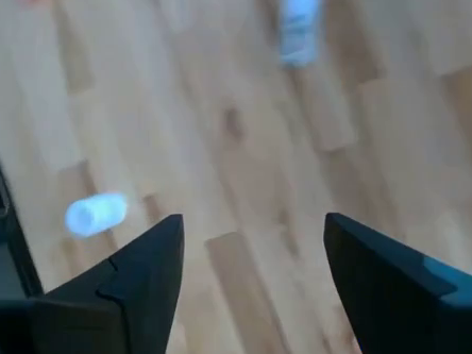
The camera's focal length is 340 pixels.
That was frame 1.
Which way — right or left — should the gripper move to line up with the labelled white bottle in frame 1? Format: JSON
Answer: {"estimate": "left"}
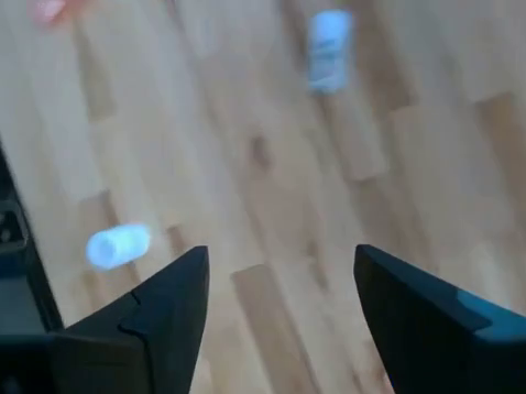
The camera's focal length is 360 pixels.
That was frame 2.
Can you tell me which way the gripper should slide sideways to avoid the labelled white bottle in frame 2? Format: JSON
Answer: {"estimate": "right"}
